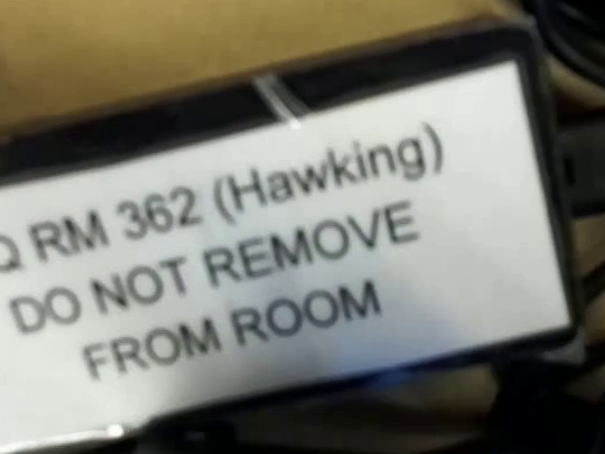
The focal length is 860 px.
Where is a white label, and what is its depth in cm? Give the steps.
Pixel: (317, 250)
Endpoints: (167, 151), (226, 400)
Size in pixels = sqrt((226 - 167)**2 + (400 - 151)**2) = 256 px
Physical size ~ 3.8 cm
Distance from the camera = focal length * physical size / size in pixels = 860 * 3.8 / 256 = 12.8 cm
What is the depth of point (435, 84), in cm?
11.9
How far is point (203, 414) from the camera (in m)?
0.13
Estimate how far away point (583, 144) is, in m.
0.14
